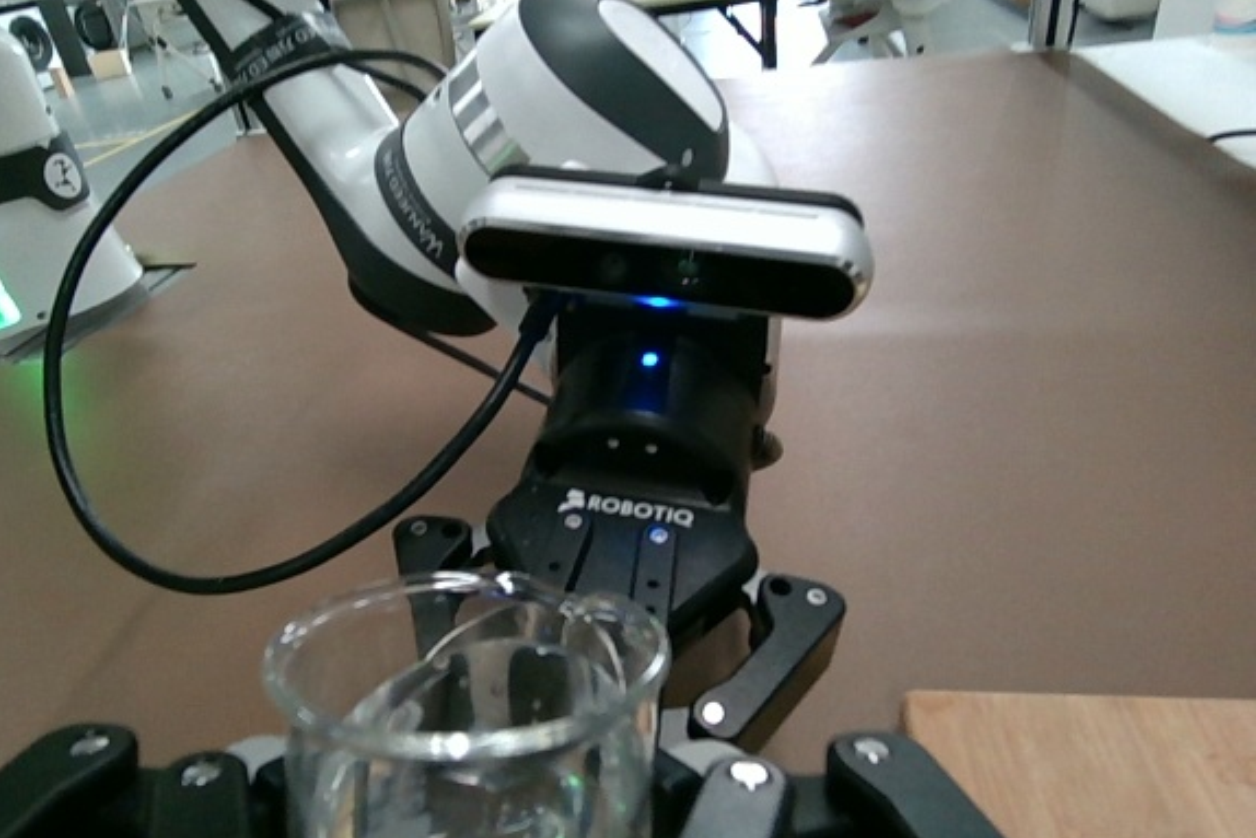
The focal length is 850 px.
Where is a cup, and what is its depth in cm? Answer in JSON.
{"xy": [471, 712], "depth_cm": 13.9}
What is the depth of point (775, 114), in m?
1.004
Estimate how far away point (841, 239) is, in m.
0.221
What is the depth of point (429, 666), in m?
0.140
